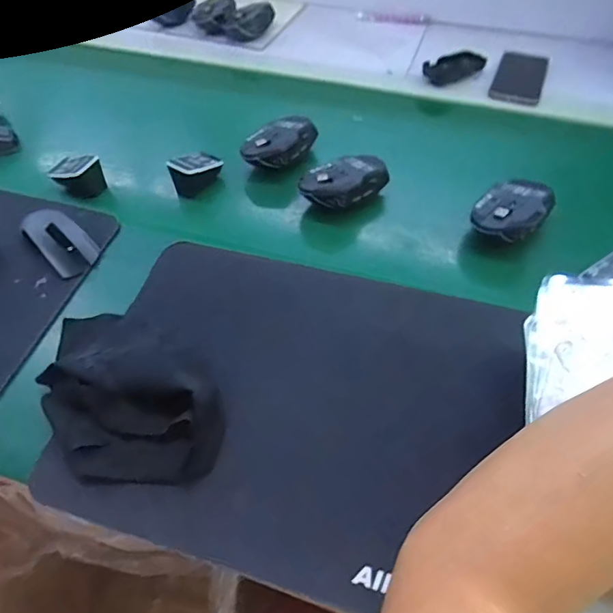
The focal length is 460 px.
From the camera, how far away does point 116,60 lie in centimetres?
91.8

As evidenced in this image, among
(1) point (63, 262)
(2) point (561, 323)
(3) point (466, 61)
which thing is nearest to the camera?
(2) point (561, 323)

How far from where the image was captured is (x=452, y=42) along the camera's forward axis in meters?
0.822

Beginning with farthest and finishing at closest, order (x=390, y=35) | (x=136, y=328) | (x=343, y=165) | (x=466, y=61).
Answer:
(x=390, y=35)
(x=466, y=61)
(x=343, y=165)
(x=136, y=328)

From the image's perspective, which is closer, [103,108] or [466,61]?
[466,61]

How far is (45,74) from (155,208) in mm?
336

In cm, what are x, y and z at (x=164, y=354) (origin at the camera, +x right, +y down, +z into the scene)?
(-12.4, 4.2, 40.6)

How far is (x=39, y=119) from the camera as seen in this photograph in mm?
978

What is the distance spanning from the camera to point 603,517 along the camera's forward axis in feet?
0.674

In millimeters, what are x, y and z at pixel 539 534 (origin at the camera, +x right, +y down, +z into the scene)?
(103, 101, 205)

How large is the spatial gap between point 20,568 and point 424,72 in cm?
97.3

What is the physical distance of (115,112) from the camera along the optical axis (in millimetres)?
985

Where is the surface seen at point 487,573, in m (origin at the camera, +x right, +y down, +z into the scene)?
(0.079, 0.117, 0.203)

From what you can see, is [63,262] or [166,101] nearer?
[63,262]

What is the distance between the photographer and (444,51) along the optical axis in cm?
78.8

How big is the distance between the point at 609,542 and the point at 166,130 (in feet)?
3.380

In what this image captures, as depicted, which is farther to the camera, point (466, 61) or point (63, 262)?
point (466, 61)

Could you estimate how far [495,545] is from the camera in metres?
0.208

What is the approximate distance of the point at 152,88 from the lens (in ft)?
3.113

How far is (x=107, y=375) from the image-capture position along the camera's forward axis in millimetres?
401

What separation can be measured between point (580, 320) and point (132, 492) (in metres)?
0.384

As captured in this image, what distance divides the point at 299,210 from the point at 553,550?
0.483 meters

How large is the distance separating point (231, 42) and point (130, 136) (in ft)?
1.018
